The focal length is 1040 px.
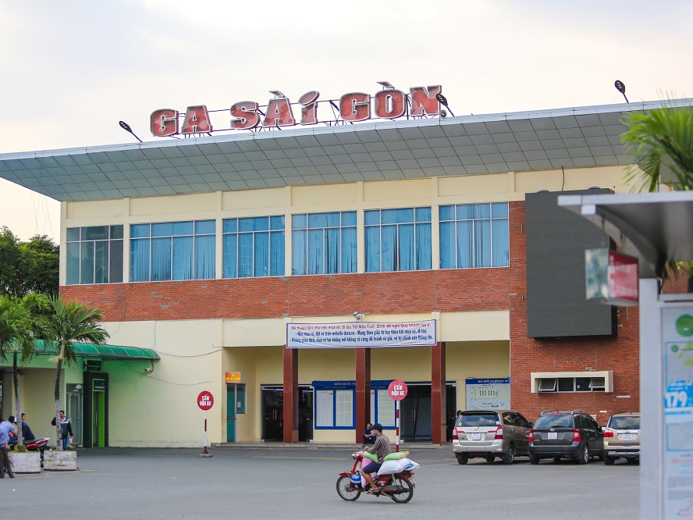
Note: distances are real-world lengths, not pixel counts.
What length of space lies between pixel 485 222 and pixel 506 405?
789 cm

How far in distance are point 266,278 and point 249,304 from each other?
134 centimetres

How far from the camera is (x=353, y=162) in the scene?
4129 centimetres

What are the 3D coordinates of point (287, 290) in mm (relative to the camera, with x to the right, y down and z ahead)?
(-2438, 1276, 42934)

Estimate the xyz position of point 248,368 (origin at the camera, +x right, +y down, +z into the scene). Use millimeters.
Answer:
(-4351, 4836, 46059)

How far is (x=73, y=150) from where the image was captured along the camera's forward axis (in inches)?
1712

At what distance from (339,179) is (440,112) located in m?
5.39

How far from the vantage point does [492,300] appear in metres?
40.1

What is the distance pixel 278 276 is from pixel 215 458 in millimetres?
9405

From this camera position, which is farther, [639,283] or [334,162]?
[334,162]

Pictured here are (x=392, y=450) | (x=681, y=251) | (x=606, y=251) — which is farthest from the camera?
(x=392, y=450)

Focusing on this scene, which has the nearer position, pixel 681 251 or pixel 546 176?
pixel 681 251

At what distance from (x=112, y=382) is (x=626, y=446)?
24287mm

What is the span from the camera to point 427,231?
4125 cm

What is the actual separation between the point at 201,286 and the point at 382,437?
26.2m

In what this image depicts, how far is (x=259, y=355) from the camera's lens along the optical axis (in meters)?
46.6

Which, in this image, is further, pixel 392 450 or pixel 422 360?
pixel 422 360

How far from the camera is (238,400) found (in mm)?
45241

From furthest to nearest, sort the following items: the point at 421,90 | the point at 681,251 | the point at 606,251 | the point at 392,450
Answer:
1. the point at 421,90
2. the point at 392,450
3. the point at 681,251
4. the point at 606,251

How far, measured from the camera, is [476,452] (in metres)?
31.5

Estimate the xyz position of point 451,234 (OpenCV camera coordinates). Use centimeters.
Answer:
(412, -100, 4086)

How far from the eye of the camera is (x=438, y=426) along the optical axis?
4019 cm

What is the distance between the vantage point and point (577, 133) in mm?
37737
